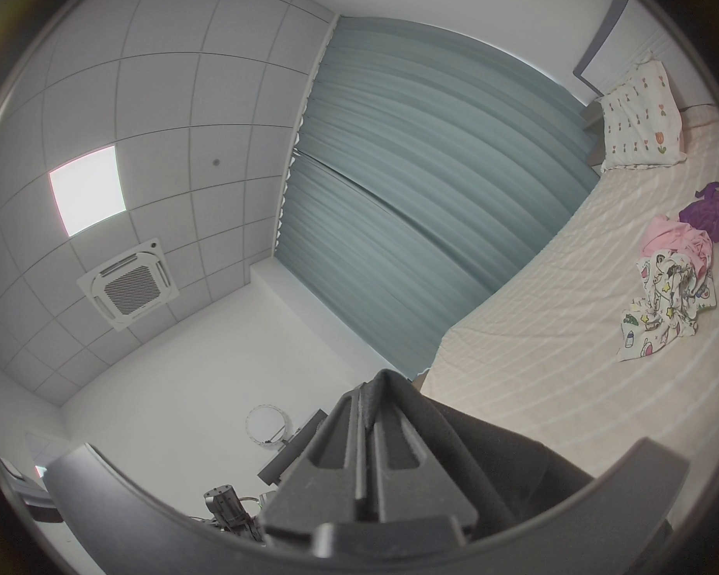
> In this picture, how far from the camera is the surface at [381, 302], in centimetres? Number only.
236.4
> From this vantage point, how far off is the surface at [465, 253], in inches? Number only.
62.1
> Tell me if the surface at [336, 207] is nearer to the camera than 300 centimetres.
yes
